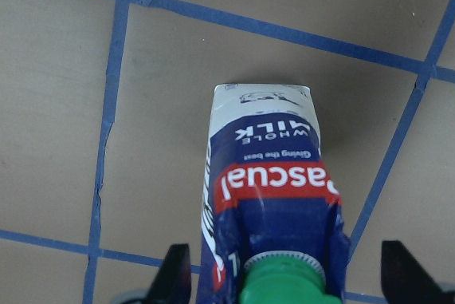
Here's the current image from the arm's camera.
Straight-line range from the fingertips to the green cap: 38 millimetres.
